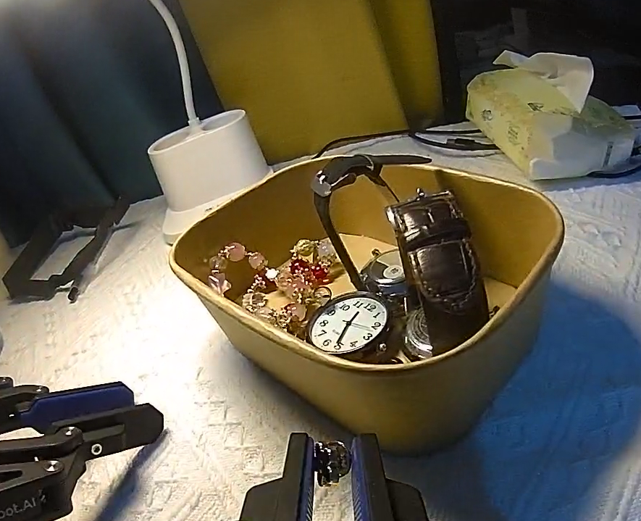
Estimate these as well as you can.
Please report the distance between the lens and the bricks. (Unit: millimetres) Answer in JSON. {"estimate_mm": null}
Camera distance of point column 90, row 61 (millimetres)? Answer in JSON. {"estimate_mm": 372}
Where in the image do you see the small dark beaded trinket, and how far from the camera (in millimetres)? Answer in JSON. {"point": [332, 464], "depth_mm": 120}
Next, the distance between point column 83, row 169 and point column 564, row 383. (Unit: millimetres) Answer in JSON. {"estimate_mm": 493}
